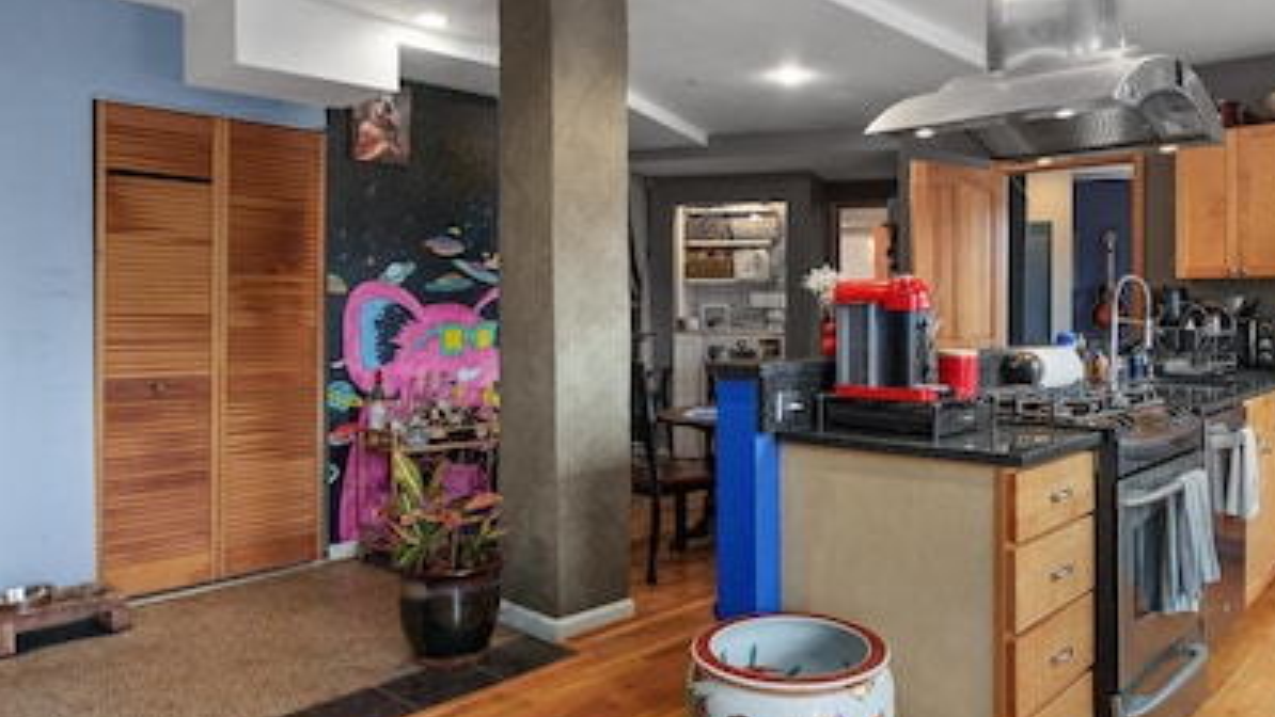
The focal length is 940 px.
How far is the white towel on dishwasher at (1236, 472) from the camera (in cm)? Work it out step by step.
Opposite edges: (1231, 426), (1242, 521)
True size ≈ 31.0 cm
Size in the image = √((1242 − 1231)² + (521 − 426)²) = 96 px
Depth = focal length × true size / size in the image = 940 × 31.0 / 96 = 303.5 cm
